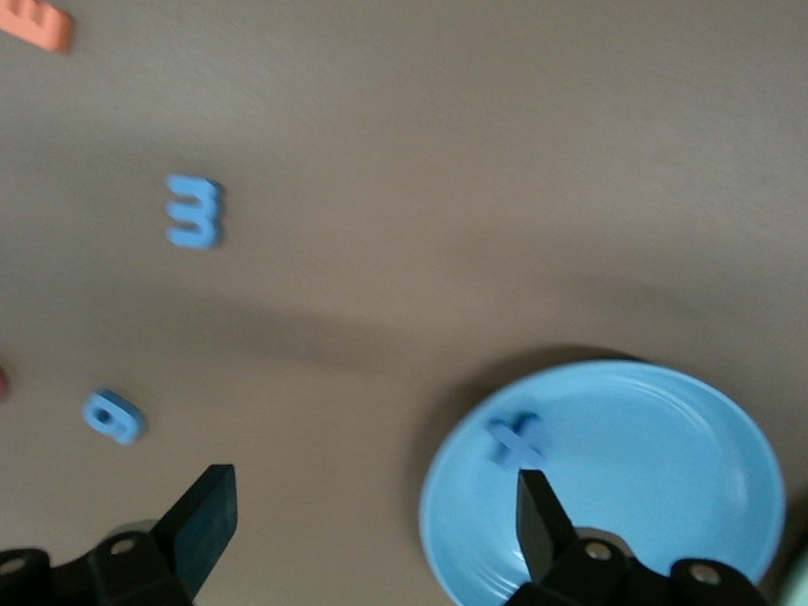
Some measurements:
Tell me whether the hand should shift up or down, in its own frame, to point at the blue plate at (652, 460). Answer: down
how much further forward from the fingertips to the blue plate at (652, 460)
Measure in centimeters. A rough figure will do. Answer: 12 cm
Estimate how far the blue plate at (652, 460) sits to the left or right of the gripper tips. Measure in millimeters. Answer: 154 mm right
